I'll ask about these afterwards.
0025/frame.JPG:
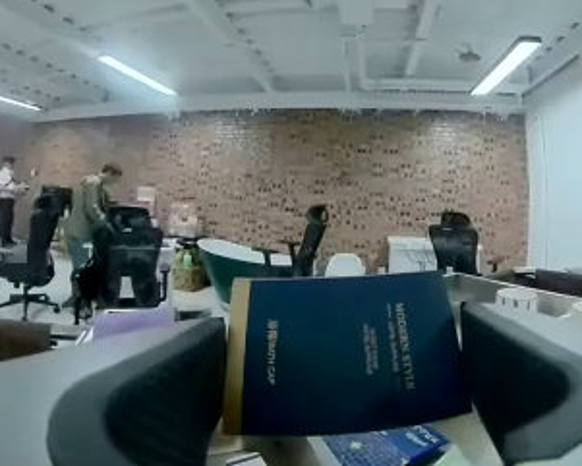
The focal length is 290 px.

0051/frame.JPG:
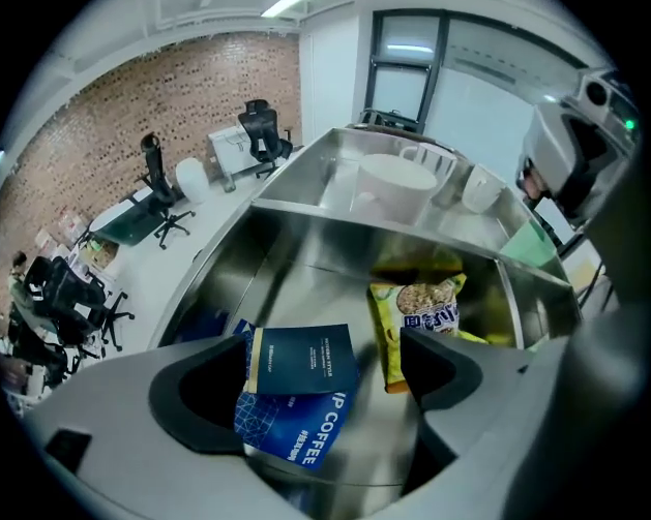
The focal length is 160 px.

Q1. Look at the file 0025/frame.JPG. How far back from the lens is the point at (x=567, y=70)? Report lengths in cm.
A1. 182 cm

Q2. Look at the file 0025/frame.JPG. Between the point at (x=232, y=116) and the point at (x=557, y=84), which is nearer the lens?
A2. the point at (x=557, y=84)

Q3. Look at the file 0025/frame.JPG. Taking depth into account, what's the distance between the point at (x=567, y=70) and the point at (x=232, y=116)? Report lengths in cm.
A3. 406 cm

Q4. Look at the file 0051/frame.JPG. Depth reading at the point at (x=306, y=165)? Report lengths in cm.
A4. 22 cm

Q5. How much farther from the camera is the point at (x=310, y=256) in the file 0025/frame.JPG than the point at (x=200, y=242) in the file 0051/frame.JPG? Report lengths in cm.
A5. 116 cm

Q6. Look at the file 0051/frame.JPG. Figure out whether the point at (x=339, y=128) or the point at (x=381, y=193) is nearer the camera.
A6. the point at (x=381, y=193)

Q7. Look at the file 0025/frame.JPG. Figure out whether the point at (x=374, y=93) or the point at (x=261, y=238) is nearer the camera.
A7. the point at (x=374, y=93)

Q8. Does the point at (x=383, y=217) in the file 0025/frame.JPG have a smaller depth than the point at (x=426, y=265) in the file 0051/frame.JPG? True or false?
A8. false

